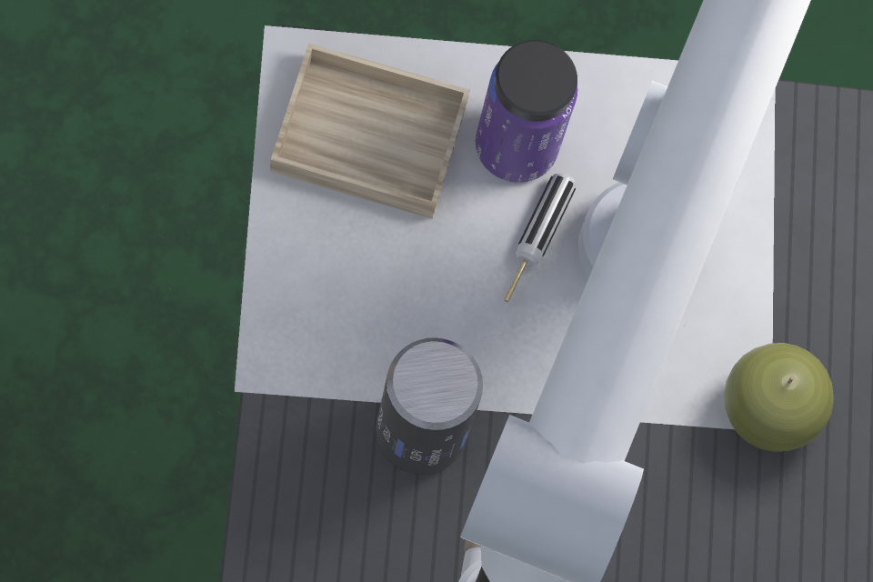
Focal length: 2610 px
1. I'd like the distance from the camera to the jar at pixel [526, 111]. In cm, please. Just the number.
184
2. What distance separates the can at pixel [428, 406] from the tray at pixel [369, 130] in cm? Just the number.
28
3. What distance separates the screwdriver at pixel [543, 224] from the camera in cm? Just the number.
193
4. Give me the depth of the surface at [446, 352]. In cm, please. Just the number.
178
5. Next, the distance between the jar at pixel [526, 111] and the screwdriver at pixel [543, 224]. In cm, please. Just the number.
12
